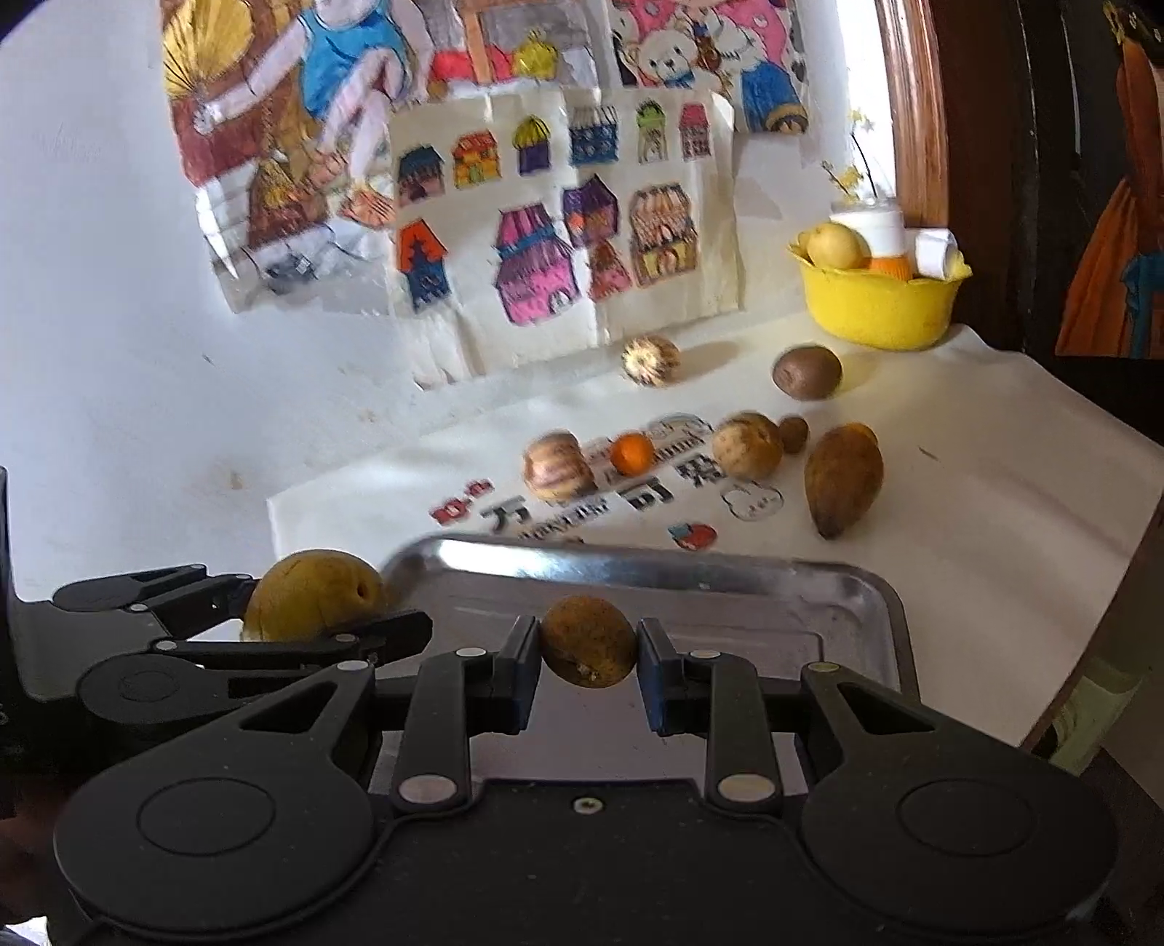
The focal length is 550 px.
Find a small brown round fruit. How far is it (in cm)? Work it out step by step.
Pixel: (588, 640)
Endpoints: (589, 596), (589, 688)
Span in pixels = 688 - 596 = 92 px
True span ≈ 2.4 cm
Depth = focal length × true span / span in pixels = 550 × 2.4 / 92 = 14.3 cm
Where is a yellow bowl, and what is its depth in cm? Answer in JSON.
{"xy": [881, 301], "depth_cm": 45.1}
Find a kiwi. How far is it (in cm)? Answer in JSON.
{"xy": [807, 372], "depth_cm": 42.8}
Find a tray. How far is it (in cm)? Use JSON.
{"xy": [728, 583], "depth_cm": 29.8}
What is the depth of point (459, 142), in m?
0.375
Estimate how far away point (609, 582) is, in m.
0.318
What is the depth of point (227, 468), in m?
0.436
